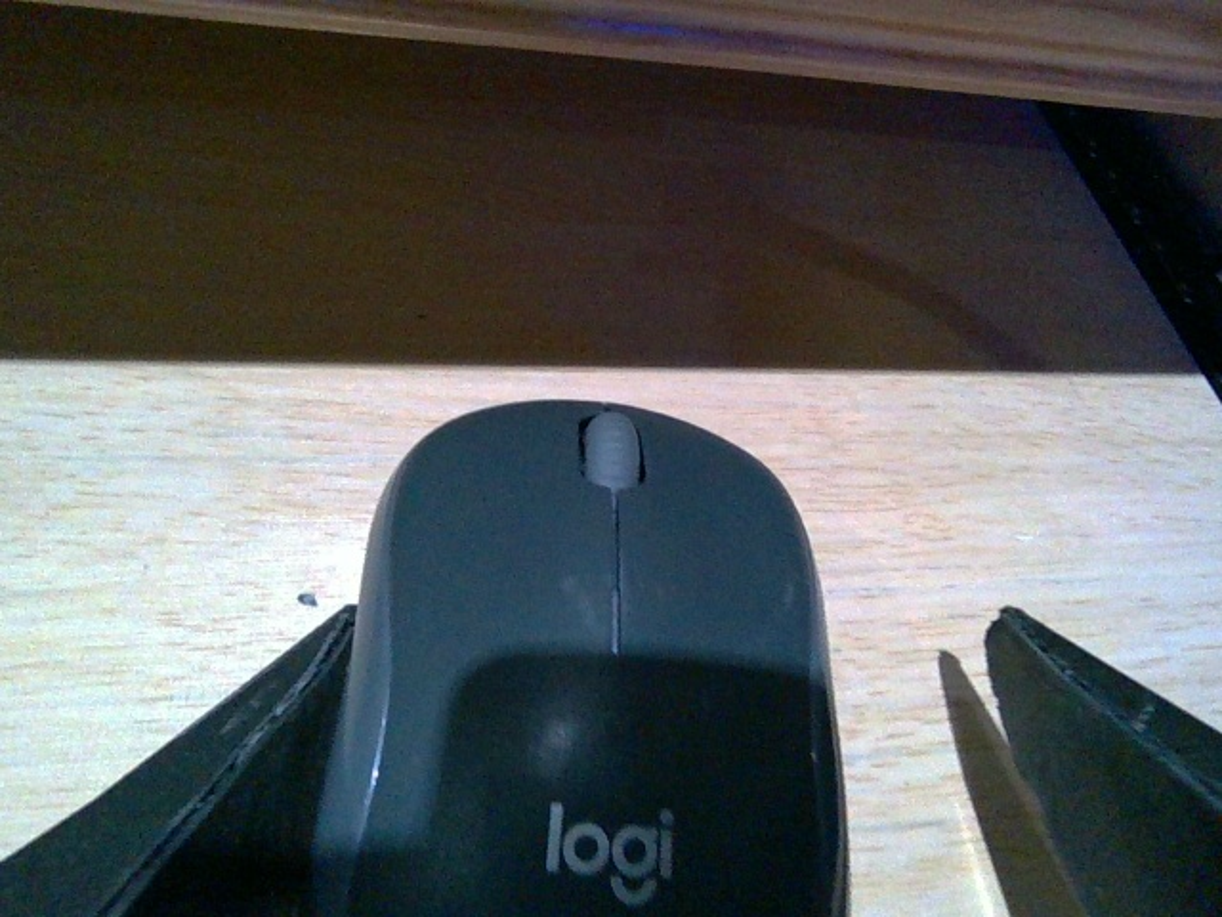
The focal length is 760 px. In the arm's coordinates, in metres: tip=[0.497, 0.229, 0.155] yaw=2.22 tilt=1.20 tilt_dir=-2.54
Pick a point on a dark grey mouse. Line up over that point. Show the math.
Dark grey mouse: at (590, 652)
Going straight down, the gripper lands at: (671, 638)
Offset right in the picture ≈ -0.012 m
Offset up in the picture ≈ -0.011 m
Picture right, in the arm's axes = (cos(yaw), sin(yaw)) = (cos(2.22), sin(2.22)) = (-0.605, 0.797)
Picture up, in the arm's axes = (-sin(yaw), cos(yaw)) = (-0.797, -0.605)
Move = offset right × picture right + offset up × picture up = -0.012 × (-0.605, 0.797) + (-0.011) × (-0.797, -0.605) = (0.016, -0.003) m
New position = tip + move = (0.497, 0.229) + (0.016, -0.003) = (0.513, 0.226) m
Distance to move = √(0.016² + (-0.003)²) = 0.016 m
Already lined up (within 0.02 m)? 0.016 < 0.02, so yes
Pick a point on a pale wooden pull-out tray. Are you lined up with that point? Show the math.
Pale wooden pull-out tray: at (170, 478)
Going straight down, the gripper lands at: (671, 638)
Offset right in the picture ≈ -0.074 m
Offset up in the picture ≈ 0.023 m
Picture right, in the arm's axes = (cos(yaw), sin(yaw)) = (cos(2.22), sin(2.22)) = (-0.605, 0.797)
Picture up, in the arm's axes = (-sin(yaw), cos(yaw)) = (-0.797, -0.605)
Move = offset right × picture right + offset up × picture up = -0.074 × (-0.605, 0.797) + 0.023 × (-0.797, -0.605) = (0.026, -0.073) m
New position = tip + move = (0.497, 0.229) + (0.026, -0.073) = (0.523, 0.156) m
Distance to move = √(0.026² + (-0.073)²) = 0.077 m
Lined up (within 0.02 m)? 0.077 ≥ 0.02, so no
